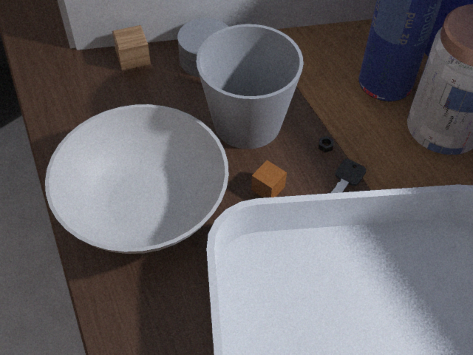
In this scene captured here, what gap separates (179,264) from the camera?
50.7 cm

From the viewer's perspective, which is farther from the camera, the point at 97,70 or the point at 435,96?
the point at 97,70

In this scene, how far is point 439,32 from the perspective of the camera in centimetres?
51.6

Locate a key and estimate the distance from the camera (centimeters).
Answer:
[348,174], 55.7 centimeters

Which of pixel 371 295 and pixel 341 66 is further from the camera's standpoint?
pixel 341 66

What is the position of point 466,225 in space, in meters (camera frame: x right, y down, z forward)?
(0.192, 0.040, 0.527)

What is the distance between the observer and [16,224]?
4.851 ft

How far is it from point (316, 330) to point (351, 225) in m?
0.099

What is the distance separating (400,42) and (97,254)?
314 mm

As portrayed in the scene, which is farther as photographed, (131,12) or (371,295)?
(131,12)

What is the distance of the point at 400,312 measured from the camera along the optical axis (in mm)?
481

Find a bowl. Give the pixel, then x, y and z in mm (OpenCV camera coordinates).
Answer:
(137, 178), at (-87, 1, 552)

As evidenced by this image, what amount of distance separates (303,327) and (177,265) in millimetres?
111

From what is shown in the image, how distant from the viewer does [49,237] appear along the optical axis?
1458mm

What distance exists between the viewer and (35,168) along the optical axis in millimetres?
1574

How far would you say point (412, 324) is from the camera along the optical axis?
47.5 cm

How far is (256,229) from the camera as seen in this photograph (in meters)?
0.518

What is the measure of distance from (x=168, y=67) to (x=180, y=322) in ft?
0.898

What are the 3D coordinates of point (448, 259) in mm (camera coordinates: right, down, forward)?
(171, 66, 508)
